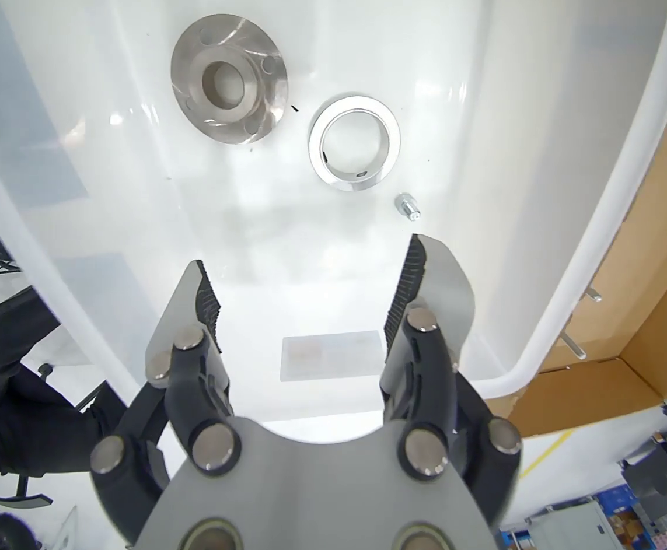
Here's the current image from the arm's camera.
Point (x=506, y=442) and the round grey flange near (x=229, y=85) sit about 16.2 cm from each other.
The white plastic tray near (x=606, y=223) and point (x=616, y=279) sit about 23.5 cm from each other.
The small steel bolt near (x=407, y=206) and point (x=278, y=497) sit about 16.1 cm from each other.
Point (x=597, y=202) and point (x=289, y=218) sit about 15.2 cm from each other.
